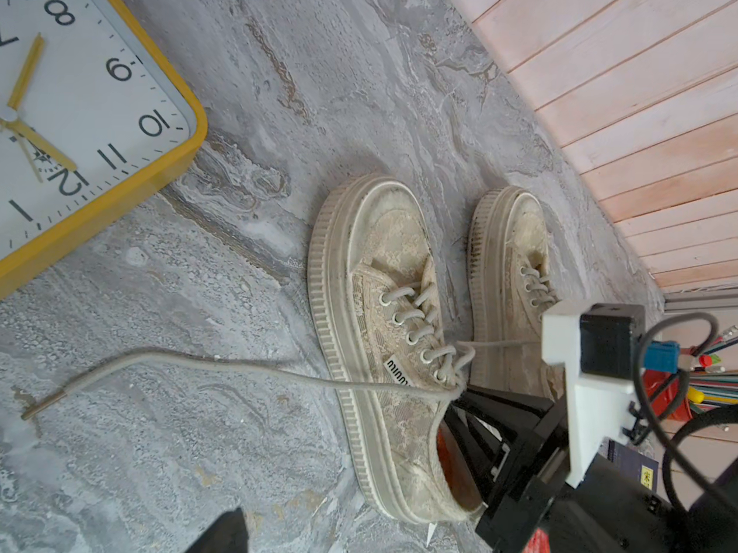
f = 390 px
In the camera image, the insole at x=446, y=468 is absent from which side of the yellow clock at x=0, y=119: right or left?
Left

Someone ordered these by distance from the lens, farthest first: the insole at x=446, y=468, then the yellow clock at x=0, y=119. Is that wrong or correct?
Correct

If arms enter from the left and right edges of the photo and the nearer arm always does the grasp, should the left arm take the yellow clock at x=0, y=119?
Yes

